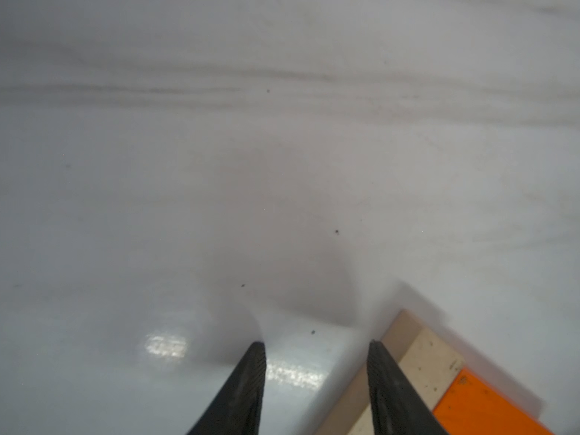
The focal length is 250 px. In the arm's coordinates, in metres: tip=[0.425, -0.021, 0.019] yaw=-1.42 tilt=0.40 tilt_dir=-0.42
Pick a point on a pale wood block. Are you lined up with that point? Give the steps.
Pale wood block: at (430, 363)
Where the gripper would land: (313, 344)
Gap right in the image ≈ 0.045 m
Gap up in the image ≈ -0.006 m
Image right, in the arm's axes = (cos(yaw), sin(yaw)) = (cos(-1.42), sin(-1.42)) = (0.150, -0.989)
Image up, in the arm's axes = (-sin(yaw), cos(yaw)) = (0.989, 0.150)
Move = gap right · image right + gap up · image up = 0.045 · (0.150, -0.989) + (-0.006) · (0.989, 0.150) = (0.001, -0.045) m
Target = tip + move = (0.425, -0.021) + (0.001, -0.045) = (0.426, -0.066) m
Distance to move = √(0.001² + (-0.045)²) = 0.045 m
Lined up (within 0.02 m)? 0.045 ≥ 0.02, so no
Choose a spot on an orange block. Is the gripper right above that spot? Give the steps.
Orange block: at (477, 415)
Where the gripper would land: (313, 344)
Gap right in the image ≈ 0.073 m
Gap up in the image ≈ -0.035 m
Image right, in the arm's axes = (cos(yaw), sin(yaw)) = (cos(-1.42), sin(-1.42)) = (0.150, -0.989)
Image up, in the arm's axes = (-sin(yaw), cos(yaw)) = (0.989, 0.150)
Move = gap right · image right + gap up · image up = 0.073 · (0.150, -0.989) + (-0.035) · (0.989, 0.150) = (-0.024, -0.077) m
Target = tip + move = (0.425, -0.021) + (-0.024, -0.077) = (0.401, -0.098) m
Distance to move = √((-0.024)² + (-0.077)²) = 0.081 m
Lined up (within 0.02 m)? 0.081 ≥ 0.02, so no
